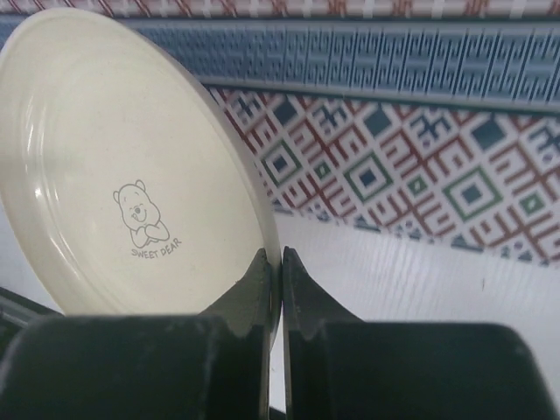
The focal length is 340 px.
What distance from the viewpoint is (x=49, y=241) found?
0.726 ft

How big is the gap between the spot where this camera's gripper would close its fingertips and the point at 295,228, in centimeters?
10.5

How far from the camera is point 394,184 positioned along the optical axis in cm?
21.8

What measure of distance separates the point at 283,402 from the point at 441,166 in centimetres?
23.8

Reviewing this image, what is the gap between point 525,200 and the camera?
0.193m

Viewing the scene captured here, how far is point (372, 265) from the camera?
238mm

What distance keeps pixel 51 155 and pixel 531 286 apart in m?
0.297

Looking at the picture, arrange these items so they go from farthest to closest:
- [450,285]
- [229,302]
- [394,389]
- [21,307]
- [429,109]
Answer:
1. [21,307]
2. [450,285]
3. [429,109]
4. [229,302]
5. [394,389]

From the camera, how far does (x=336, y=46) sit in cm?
21.1

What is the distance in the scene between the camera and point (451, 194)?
0.207m

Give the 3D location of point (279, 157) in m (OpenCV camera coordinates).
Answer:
(-0.001, -0.040, 0.244)

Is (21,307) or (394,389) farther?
(21,307)

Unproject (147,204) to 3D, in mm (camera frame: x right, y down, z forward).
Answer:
(-70, -5, 180)

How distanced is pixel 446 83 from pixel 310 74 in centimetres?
8.2

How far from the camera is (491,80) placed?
185 millimetres

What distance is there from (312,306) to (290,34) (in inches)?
7.67

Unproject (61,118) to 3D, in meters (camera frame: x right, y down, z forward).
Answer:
(-0.118, -0.052, 0.182)

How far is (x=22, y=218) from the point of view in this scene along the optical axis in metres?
0.212

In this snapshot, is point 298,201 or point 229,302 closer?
point 229,302

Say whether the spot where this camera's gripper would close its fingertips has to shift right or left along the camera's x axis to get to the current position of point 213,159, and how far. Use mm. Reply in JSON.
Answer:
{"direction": "left", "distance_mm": 28}

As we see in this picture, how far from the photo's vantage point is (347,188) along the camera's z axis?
23.0 centimetres

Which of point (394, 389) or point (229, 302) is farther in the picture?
point (229, 302)

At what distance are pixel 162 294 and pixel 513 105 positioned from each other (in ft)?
0.733

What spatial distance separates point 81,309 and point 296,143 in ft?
0.602

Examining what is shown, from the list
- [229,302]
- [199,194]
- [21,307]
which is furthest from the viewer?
[21,307]

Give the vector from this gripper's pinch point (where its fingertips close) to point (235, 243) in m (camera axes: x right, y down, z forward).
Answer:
(-0.020, -0.004, 0.012)

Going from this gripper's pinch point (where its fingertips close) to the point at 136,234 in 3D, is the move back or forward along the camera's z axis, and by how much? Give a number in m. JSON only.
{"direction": "forward", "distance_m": 0.044}
